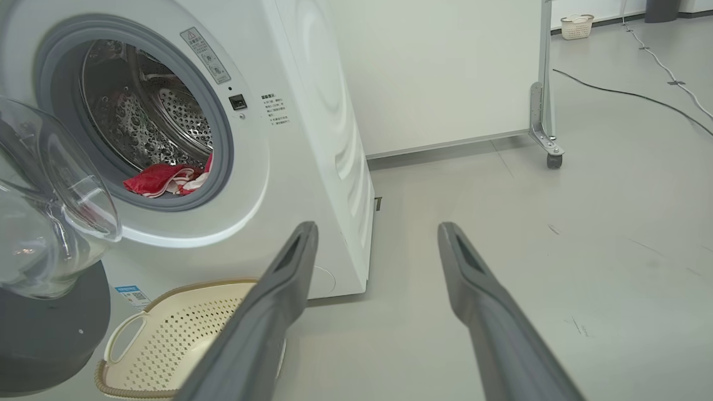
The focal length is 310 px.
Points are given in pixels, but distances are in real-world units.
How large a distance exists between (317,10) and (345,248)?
0.463m

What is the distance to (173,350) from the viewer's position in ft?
2.031

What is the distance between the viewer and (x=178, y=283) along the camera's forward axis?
26.03 inches

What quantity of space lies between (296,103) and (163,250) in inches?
16.48

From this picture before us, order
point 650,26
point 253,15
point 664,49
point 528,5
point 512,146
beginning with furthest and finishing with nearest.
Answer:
point 650,26 > point 664,49 > point 512,146 > point 528,5 > point 253,15

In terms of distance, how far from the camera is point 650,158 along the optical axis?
837 mm

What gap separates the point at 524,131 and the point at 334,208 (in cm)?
80.9

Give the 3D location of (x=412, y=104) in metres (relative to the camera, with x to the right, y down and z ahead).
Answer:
(0.180, -0.311, 0.992)

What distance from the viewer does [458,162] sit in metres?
1.069

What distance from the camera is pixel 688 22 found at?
6.237 feet

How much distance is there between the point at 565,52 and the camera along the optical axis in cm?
191.3

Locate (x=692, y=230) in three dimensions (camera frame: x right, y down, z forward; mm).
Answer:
(707, 63, 601)

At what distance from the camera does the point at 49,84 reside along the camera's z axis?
0.459 metres

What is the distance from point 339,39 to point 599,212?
0.823m

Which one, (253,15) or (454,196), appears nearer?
(253,15)

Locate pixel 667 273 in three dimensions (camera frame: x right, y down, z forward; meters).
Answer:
(0.579, 0.137, 0.537)

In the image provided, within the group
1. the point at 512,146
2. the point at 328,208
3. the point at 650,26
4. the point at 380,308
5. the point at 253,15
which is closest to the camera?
the point at 253,15

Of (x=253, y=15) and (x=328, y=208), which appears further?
(x=328, y=208)

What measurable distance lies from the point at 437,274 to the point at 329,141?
371 millimetres

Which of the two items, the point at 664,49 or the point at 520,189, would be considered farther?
the point at 664,49

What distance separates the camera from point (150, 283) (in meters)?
0.668

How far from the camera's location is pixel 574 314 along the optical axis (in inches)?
20.60

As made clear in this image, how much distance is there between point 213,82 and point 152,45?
0.083 m
